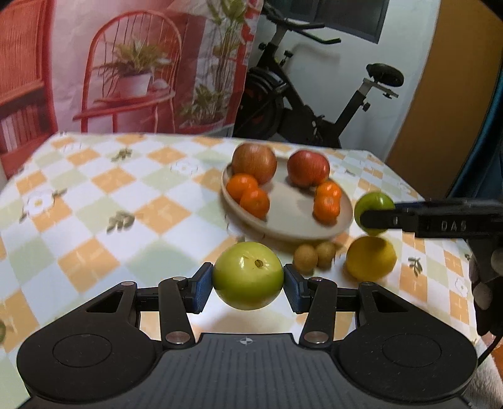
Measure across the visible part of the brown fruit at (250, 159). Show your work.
True size ≈ 6.4 cm
Edges: (234, 152), (275, 170)
Apparent size = √((275 - 234)² + (170 - 152)²) = 45 px
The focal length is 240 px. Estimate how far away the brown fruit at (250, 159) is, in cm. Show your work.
Distance = focal length · true size / apparent size = 240 · 6.4 / 45 = 34.1 cm
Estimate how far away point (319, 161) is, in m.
0.342
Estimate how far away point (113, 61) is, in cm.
55.6
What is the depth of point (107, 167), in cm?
32.5
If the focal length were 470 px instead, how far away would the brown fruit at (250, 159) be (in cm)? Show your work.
Distance = focal length · true size / apparent size = 470 · 6.4 / 45 = 66.8 cm
